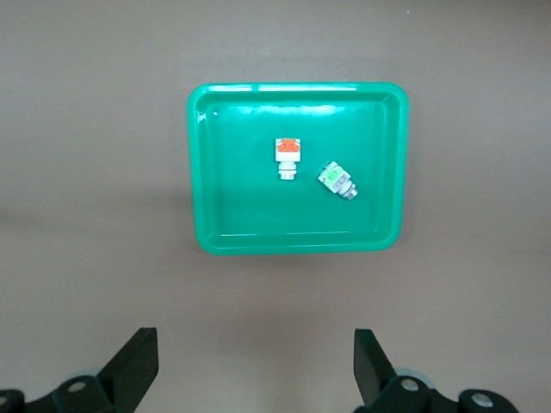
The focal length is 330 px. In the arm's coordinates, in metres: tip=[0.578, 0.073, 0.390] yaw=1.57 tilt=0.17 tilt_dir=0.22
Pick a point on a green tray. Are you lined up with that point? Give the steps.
Green tray: pixel (347, 124)
Where the gripper would land: (262, 188)
Offset right in the image ≈ 0.138 m
Offset up in the image ≈ 0.099 m
Image right, in the arm's axes = (cos(yaw), sin(yaw)) = (cos(1.57), sin(1.57)) = (0.001, 1.000)
Image up, in the arm's axes = (-sin(yaw), cos(yaw)) = (-1.000, 0.001)
Move = offset right · image right + offset up · image up = 0.138 · (0.001, 1.000) + 0.099 · (-1.000, 0.001) = (-0.099, 0.138) m
New position = tip + move = (0.578, 0.073) + (-0.099, 0.138) = (0.479, 0.211) m
Length of the move = √((-0.099)² + 0.138²) = 0.170 m
Lined up (within 0.02 m)? 0.170 ≥ 0.02, so no
